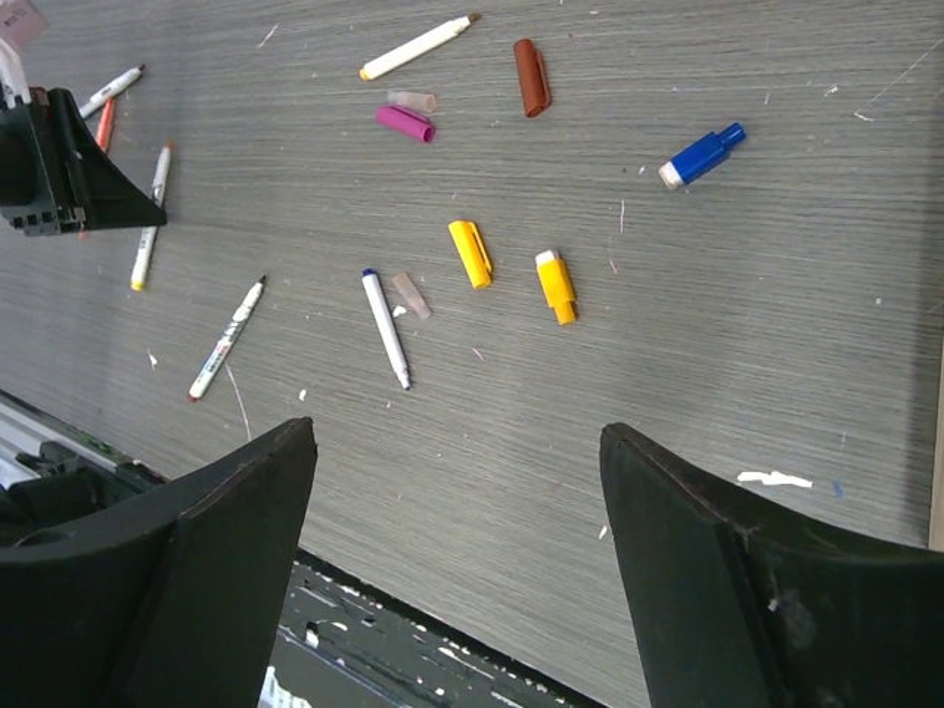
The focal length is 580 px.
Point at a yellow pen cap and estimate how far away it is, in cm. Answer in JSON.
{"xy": [466, 236], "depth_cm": 34.3}
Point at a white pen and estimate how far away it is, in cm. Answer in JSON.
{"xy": [244, 310], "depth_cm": 45.1}
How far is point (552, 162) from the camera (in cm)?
32.3
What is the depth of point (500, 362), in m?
0.345
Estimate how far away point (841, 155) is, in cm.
25.5
